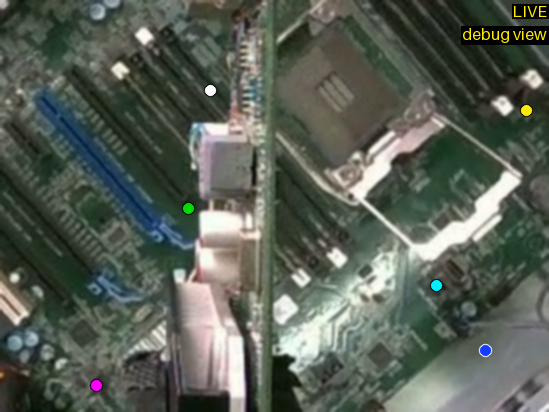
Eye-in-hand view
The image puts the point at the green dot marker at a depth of 0.399 metres.
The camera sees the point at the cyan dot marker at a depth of 0.426 metres.
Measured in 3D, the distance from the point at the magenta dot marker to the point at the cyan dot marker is 0.187 metres.
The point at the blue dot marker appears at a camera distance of 0.444 metres.
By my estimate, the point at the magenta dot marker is 0.400 metres from the camera.
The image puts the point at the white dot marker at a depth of 0.393 metres.
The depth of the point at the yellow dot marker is 0.424 metres.
